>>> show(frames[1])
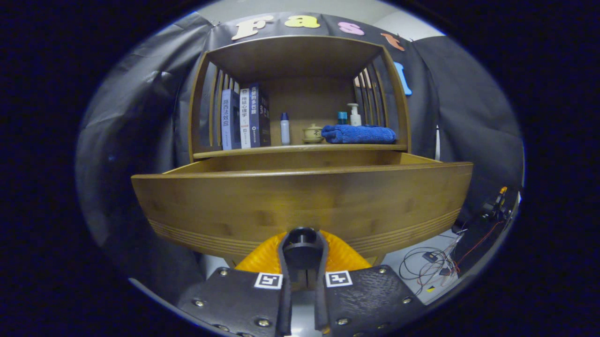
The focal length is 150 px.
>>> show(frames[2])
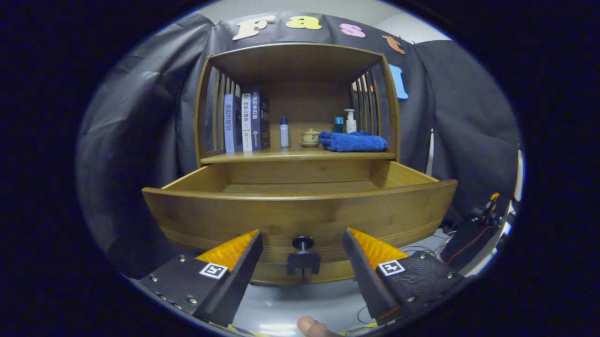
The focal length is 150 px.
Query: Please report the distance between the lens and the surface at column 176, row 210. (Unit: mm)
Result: 151 mm
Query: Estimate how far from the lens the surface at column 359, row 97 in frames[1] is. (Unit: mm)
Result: 573 mm
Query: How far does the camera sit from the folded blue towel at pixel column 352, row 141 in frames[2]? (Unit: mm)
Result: 388 mm
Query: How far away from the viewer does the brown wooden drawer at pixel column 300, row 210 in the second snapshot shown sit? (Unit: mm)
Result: 151 mm
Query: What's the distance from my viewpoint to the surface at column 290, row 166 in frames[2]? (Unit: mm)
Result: 483 mm
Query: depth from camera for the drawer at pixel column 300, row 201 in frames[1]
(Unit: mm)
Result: 134 mm
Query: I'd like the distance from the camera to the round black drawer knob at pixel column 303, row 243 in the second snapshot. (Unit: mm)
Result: 155 mm
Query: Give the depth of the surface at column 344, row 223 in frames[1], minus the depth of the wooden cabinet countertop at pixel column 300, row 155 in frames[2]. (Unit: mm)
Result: -220 mm
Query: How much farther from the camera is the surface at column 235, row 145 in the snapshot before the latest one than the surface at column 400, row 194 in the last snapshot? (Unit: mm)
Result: 328 mm
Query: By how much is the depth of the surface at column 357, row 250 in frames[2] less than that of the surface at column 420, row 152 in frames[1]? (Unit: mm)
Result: 656 mm
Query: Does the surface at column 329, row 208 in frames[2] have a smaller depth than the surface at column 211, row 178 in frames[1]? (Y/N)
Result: N
